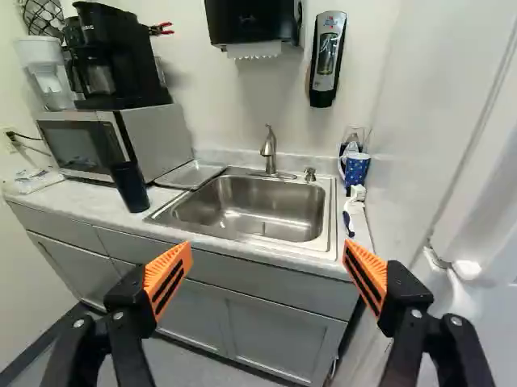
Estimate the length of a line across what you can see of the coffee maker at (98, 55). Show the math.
True size ≈ 30.0 cm
Edges: (69, 59), (151, 49)
Size in pixels = sqrt((151 - 69)^2 + (59 - 49)^2) = 83 px
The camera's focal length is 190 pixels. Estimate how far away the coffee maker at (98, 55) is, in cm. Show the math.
Distance from the camera = focal length * true size / size in pixels = 190 * 30.0 / 83 = 68.7 cm
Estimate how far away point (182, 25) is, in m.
0.811
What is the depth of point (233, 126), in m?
0.971
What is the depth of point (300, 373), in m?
0.759
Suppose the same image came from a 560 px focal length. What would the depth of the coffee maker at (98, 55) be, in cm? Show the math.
Distance from the camera = focal length * true size / size in pixels = 560 * 30.0 / 83 = 202.4 cm
